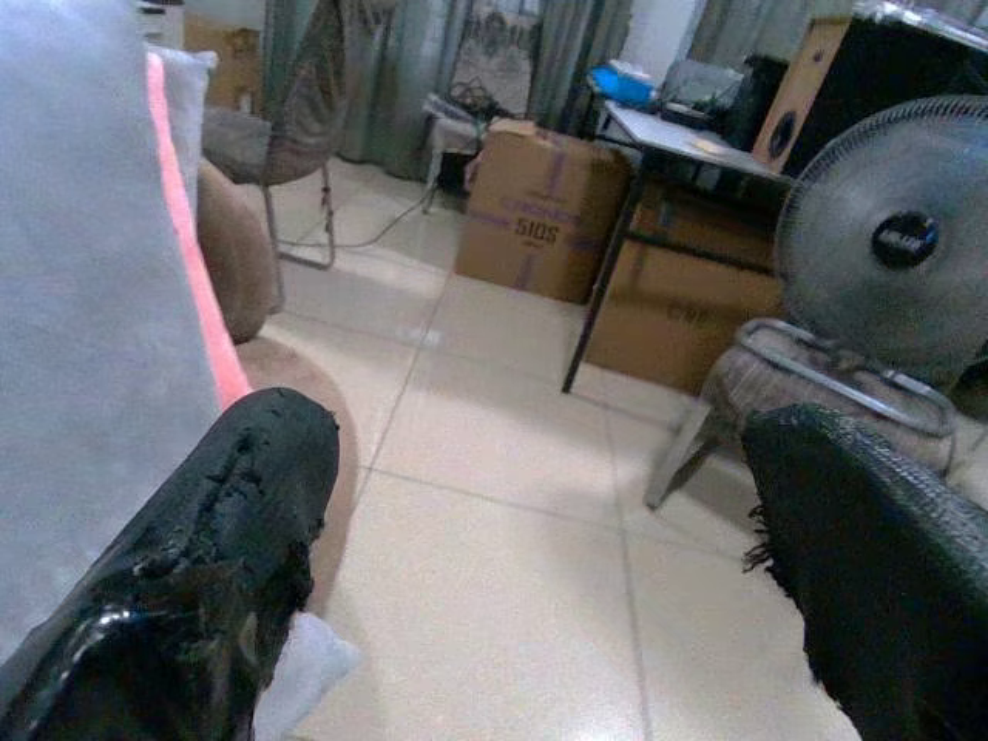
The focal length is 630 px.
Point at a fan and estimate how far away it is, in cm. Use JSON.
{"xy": [883, 224], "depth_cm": 105.1}
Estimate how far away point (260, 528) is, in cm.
6.9
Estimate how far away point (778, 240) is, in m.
1.219
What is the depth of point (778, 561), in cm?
9.1
